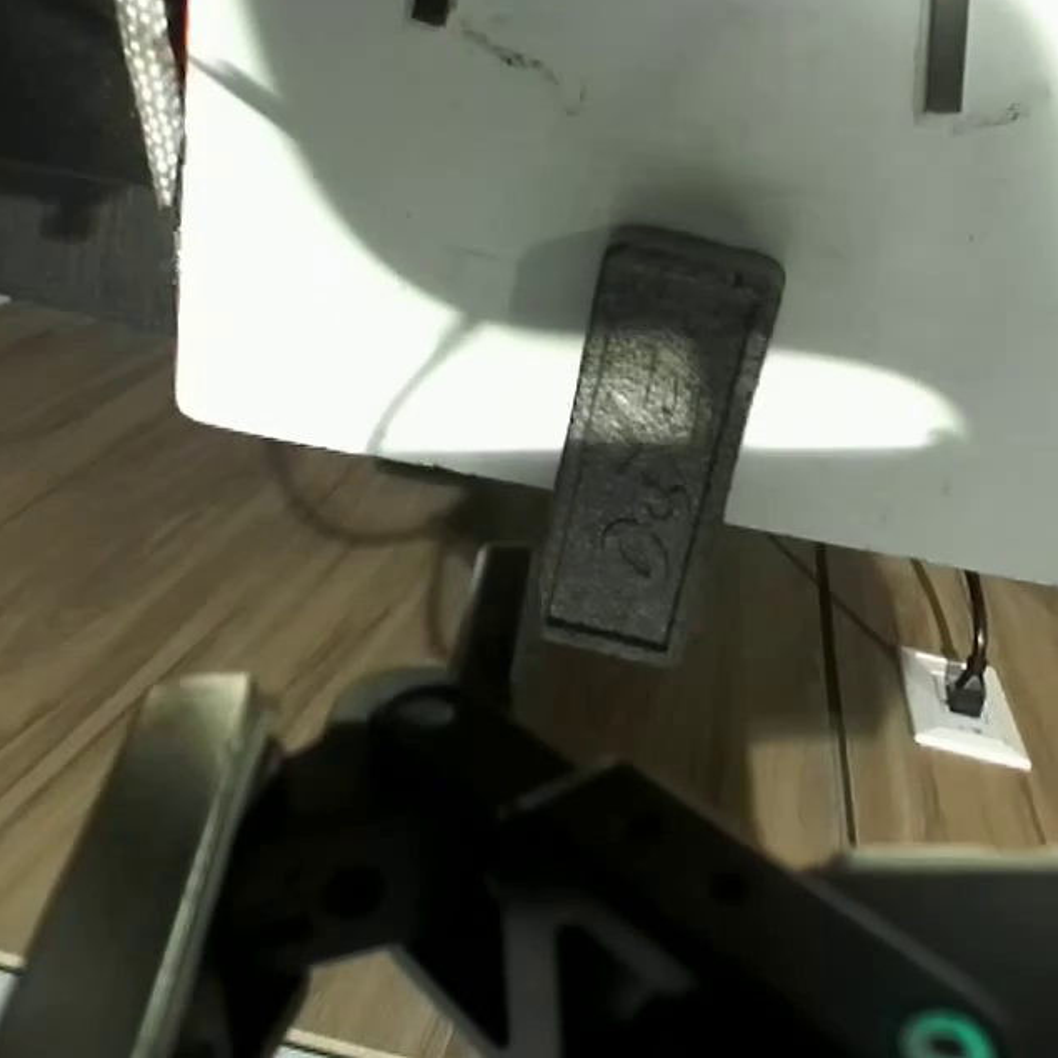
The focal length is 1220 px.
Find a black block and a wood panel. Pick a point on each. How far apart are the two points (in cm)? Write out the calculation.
Black block: pixel (662, 442), depth ≈ 35.6 cm
Wood panel: pixel (12, 610), depth ≈ 77.4 cm
Offset across the image ≈ 42.1 cm
Depth offset = 77.4 - 35.6 = 41.8 cm
Total distance = √(offset across the image² + depth offset²) = √(42.1² + 41.8²) = 59.3 cm
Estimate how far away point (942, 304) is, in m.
0.359
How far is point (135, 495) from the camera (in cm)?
96.9
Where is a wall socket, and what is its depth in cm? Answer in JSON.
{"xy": [990, 732], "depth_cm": 92.0}
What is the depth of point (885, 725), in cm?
89.4
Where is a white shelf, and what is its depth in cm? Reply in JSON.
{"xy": [893, 240], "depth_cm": 35.5}
